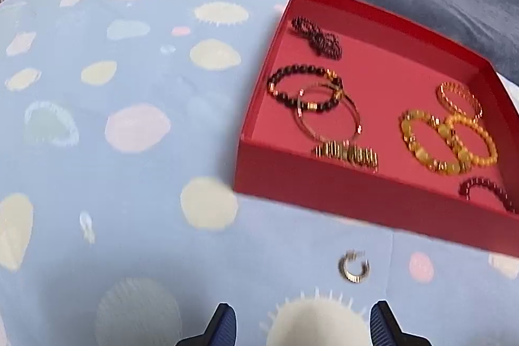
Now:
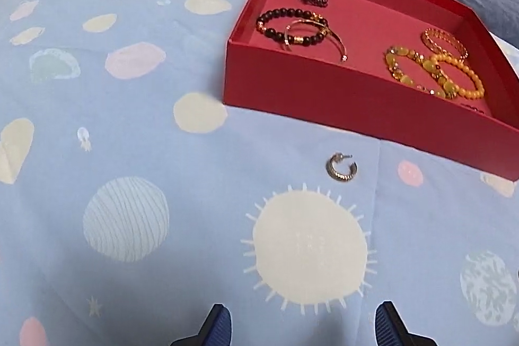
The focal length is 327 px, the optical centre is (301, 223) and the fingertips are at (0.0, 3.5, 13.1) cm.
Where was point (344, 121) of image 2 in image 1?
[358, 213]
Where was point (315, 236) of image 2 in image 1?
[326, 344]
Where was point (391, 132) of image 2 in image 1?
[405, 225]
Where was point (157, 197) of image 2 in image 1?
[169, 303]
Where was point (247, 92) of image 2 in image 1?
[260, 183]
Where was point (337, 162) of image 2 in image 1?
[350, 261]
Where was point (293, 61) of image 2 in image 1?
[309, 163]
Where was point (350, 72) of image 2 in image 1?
[366, 176]
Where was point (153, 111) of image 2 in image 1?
[159, 198]
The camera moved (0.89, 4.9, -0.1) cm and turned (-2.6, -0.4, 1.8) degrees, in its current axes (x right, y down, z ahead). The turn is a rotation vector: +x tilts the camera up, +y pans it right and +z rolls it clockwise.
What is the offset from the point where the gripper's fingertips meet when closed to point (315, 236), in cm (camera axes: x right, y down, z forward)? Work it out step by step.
Same point in image 1: (326, 344)
Lens distortion: small
Without the rotation = (326, 344) rotated by (2.6, 0.4, -1.8) degrees = (331, 327)
Disparity in y = 327 - 236 = 91 px
Pixels from centre = 327 - 223 = 104 px
Depth = (focal length * move down - pixels from centre * move ahead) / disparity = (327 * 4.9 - 104 * (-0.1)) / 91 = (1602.3 - (-10.4)) / 91 = 1612.7 / 91 = 17.7 cm
Right of the camera = (x - centre x) * depth / focal length = (315 - 301) * 17.7 / 327 = 0.8 cm
Down from the camera = (y - centre y) * depth / focal length = (236 - 223) * 17.7 / 327 = 0.7 cm
Offset = (right, down, depth) - fingertips = (0.8, 0.7, 17.7) - (0.0, 3.5, 13.1) = (0.8, -2.8, 4.6) cm
Is that point where the fingertips would close? no
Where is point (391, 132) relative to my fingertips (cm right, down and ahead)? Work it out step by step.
Same point in image 1: (405, 225)
Lens distortion: small
Without the rotation = (405, 225) rotated by (2.6, 0.4, -1.8) degrees = (407, 207)
Disparity in y = 207 - 132 = 75 px
Pixels from centre = 207 - 223 = -16 px
Depth = (focal length * move down - pixels from centre * move ahead) / disparity = (327 * 4.9 - (-16) * (-0.1)) / 75 = (1602.3 - 1.6) / 75 = 1600.7 / 75 = 21.3 cm
Right of the camera ~ 6.2 cm
Down from the camera ~ -6.2 cm
Offset = (right, down, depth) - fingertips = (6.2, -6.2, 21.3) - (0.0, 3.5, 13.1) = (6.2, -9.7, 8.2) cm
Is that point where the fingertips would close? no
